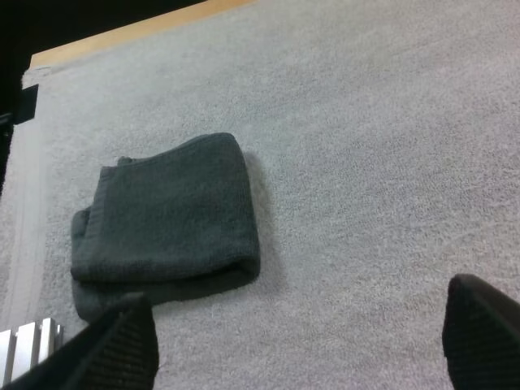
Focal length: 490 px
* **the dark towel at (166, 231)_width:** 14 cm
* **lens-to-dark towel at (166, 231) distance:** 34 cm
